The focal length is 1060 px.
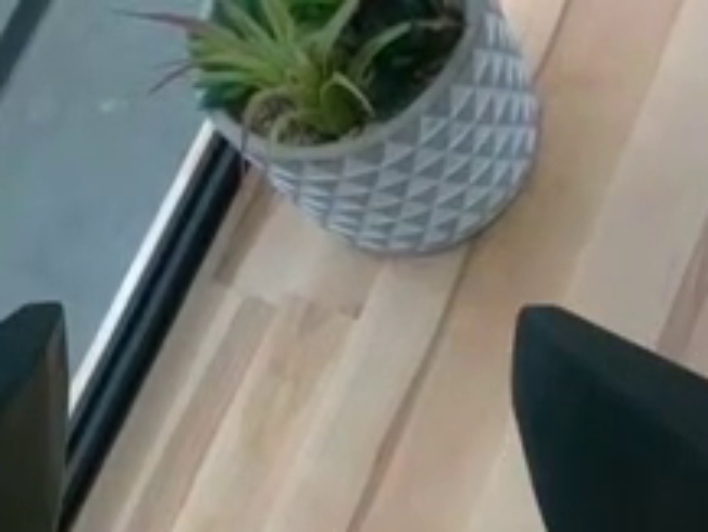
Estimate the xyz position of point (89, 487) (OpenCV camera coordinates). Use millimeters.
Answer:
(-140, 117, 554)

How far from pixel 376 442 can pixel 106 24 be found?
1476 millimetres

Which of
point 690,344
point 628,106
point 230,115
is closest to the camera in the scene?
point 230,115

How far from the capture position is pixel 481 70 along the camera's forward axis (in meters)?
0.438

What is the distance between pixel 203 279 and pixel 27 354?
0.487 meters

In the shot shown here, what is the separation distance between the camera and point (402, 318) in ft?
1.738

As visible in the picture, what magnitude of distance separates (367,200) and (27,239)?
1358 mm

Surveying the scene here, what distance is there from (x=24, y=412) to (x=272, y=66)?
33.6 centimetres

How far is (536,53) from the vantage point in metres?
0.552

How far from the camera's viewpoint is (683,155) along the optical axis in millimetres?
511

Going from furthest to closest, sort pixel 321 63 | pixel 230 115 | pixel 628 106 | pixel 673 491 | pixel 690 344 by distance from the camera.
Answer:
pixel 628 106 > pixel 690 344 > pixel 230 115 > pixel 321 63 > pixel 673 491

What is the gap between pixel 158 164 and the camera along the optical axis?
5.477 ft

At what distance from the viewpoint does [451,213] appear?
0.498 m

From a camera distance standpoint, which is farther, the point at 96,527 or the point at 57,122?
the point at 57,122

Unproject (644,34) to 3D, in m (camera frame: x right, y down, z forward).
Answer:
(0.141, -0.115, 0.537)

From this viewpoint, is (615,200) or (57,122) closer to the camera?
(615,200)

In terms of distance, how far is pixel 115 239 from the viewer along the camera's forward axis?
1647 millimetres

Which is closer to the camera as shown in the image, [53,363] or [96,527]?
[53,363]

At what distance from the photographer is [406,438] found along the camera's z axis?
0.510m

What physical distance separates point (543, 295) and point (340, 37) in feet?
0.558

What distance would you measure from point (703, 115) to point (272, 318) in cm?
22.9

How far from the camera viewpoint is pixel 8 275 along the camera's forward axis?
1700mm

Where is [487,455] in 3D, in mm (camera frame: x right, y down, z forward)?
(57, 83, 495)
